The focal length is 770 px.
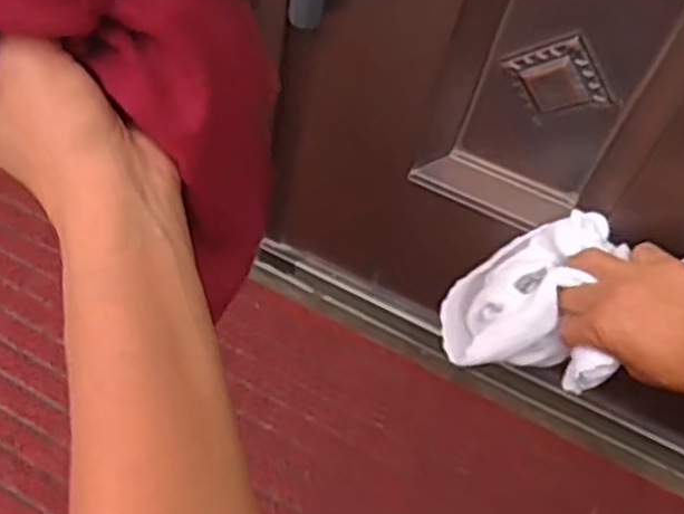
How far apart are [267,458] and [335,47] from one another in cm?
35.9

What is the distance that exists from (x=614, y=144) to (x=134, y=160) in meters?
0.401

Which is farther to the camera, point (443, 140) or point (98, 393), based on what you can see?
point (443, 140)

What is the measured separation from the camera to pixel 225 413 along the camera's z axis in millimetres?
289

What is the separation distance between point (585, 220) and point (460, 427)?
0.246 m

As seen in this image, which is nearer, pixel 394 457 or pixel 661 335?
pixel 661 335

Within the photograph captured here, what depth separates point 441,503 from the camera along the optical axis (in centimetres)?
69.2

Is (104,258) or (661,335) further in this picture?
(661,335)

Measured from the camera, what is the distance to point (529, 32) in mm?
554

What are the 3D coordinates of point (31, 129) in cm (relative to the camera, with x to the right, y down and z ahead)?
(-11.6, -4.8, 27.8)

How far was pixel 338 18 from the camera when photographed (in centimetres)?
57.7

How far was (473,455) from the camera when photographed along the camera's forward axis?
72.5 centimetres

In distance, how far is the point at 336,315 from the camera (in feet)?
2.604

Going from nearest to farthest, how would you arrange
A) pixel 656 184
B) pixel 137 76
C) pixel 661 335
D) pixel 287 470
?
pixel 137 76, pixel 661 335, pixel 656 184, pixel 287 470

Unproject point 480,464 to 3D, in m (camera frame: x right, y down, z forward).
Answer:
(0.123, 0.186, 0.721)

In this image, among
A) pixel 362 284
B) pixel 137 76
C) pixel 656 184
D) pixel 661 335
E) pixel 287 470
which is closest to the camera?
pixel 137 76

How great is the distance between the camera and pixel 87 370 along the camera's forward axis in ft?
0.886

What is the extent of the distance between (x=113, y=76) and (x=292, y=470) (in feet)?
1.567

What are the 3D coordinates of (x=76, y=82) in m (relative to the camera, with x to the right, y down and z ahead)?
(-0.100, -0.066, 0.280)

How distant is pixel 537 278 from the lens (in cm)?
60.2

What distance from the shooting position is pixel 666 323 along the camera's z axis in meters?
0.525

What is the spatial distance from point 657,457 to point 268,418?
36.3cm

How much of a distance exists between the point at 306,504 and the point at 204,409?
16.70 inches
